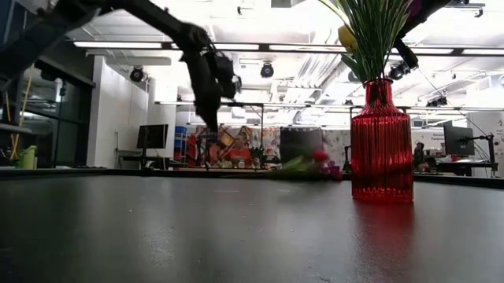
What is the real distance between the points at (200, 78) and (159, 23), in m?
0.152
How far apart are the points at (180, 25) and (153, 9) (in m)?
0.068
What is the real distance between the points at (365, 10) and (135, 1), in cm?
48.0
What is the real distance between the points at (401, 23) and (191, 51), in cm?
48.3
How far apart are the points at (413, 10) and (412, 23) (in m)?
0.025
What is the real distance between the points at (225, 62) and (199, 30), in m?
0.108
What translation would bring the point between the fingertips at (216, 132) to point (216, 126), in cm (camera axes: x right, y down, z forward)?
0.1, -1.4, -0.5
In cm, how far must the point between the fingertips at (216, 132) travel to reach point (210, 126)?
2.1
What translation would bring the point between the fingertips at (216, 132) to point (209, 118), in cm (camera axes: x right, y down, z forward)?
-1.6, -3.5, -1.2
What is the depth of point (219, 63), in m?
0.700
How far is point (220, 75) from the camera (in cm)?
71.1
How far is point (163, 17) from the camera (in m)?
0.600
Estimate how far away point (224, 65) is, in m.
0.711
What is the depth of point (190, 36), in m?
0.636
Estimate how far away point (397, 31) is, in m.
0.511
